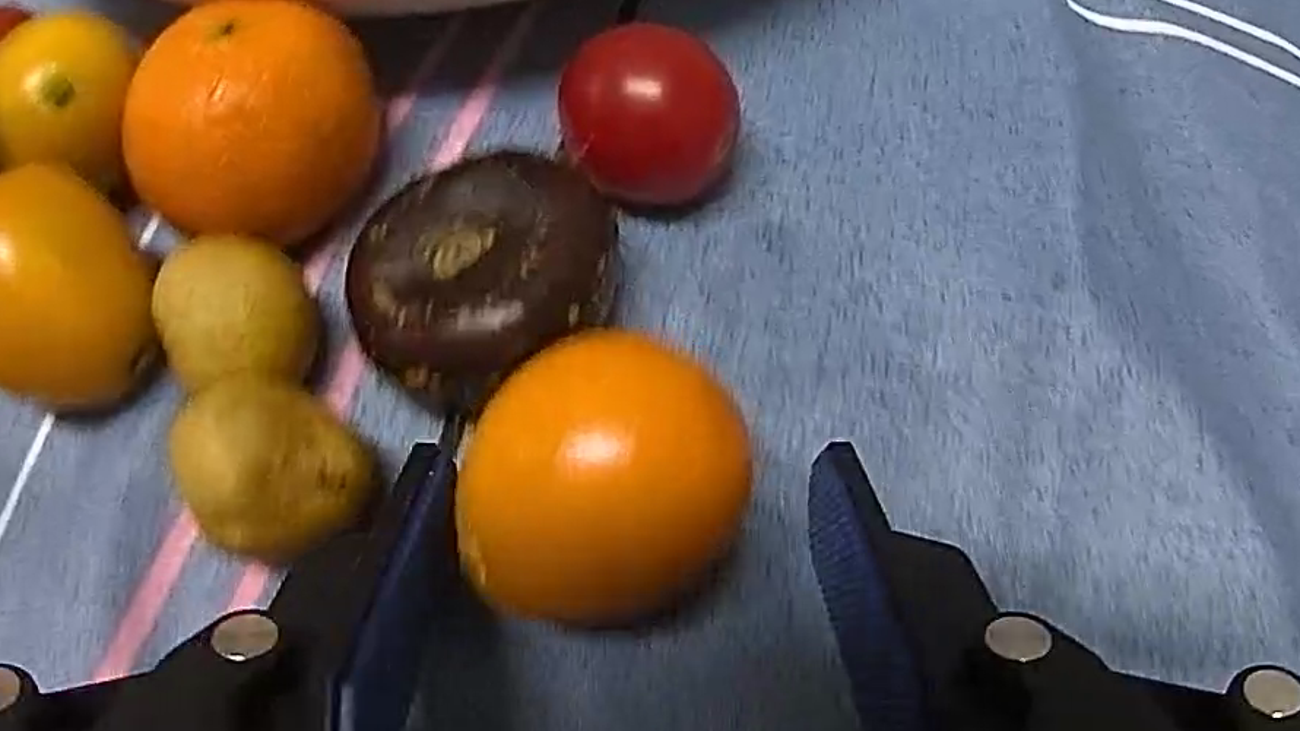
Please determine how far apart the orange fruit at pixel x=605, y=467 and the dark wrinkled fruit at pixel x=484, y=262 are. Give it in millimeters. 40 millimeters
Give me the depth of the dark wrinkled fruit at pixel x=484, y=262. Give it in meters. 0.127 meters
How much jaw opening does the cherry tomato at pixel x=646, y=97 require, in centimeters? 2.9 centimeters
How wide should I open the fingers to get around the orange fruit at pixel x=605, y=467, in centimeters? 3.4 centimeters
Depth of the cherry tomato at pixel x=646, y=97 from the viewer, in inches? 5.5 inches
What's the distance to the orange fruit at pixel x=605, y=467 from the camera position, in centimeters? 9.9 centimeters
